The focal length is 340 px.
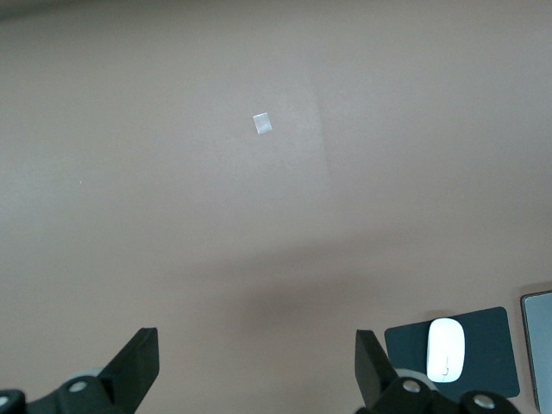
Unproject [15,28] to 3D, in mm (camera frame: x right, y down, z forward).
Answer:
(-428, -298, 543)

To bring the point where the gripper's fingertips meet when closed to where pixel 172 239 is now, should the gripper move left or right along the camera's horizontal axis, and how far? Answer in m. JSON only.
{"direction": "left", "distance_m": 0.170}

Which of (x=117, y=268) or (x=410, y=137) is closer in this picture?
(x=410, y=137)

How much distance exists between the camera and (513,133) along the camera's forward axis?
1.728ft

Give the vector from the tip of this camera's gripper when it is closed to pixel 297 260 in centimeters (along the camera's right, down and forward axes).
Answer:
(4.3, 2.2, 39.5)

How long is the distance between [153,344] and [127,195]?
0.470 metres

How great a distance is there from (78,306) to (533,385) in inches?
31.22

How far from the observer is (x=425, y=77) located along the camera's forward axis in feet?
1.721

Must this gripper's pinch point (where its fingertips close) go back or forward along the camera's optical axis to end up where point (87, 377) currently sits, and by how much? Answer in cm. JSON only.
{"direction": "back", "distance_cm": 5.7}

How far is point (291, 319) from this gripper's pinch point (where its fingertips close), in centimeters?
42.4

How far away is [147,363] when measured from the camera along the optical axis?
0.137m

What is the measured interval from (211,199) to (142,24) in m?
0.303

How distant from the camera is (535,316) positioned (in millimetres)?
544

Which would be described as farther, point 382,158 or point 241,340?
point 241,340

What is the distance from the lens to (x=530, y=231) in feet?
1.769

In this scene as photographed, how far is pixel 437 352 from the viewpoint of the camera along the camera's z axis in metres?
0.545

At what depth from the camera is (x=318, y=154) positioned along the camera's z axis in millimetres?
543

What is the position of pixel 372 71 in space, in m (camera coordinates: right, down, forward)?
(0.148, -0.221, 0.527)

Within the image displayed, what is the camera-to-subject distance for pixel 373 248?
55.3 centimetres

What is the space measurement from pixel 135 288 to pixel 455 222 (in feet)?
1.804

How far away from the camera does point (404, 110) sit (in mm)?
531

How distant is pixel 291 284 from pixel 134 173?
0.323 metres

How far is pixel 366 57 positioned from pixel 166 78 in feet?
1.060

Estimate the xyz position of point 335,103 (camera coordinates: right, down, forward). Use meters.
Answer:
(0.092, -0.171, 0.534)
